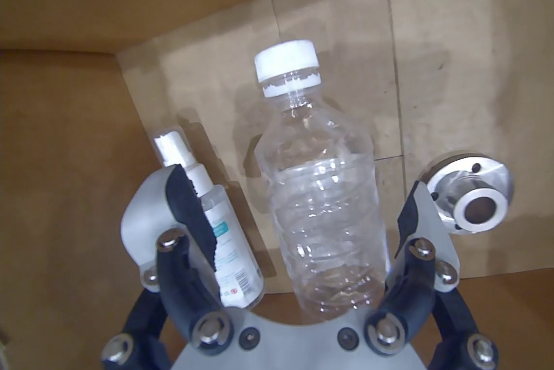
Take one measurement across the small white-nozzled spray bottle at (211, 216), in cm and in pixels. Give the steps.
Actual size ≈ 17.6 cm
Endpoints: (175, 131), (249, 305)
Apparent size = √((249 − 175)² + (305 − 131)²) = 189 px
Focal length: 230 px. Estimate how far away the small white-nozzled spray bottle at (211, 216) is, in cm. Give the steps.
Depth = focal length × actual size / apparent size = 230 × 17.6 / 189 = 21.4 cm
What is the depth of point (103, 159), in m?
0.181
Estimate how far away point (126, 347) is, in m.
0.063
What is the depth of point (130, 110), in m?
0.205
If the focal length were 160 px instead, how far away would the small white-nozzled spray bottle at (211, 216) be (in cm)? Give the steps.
Depth = focal length × actual size / apparent size = 160 × 17.6 / 189 = 14.9 cm
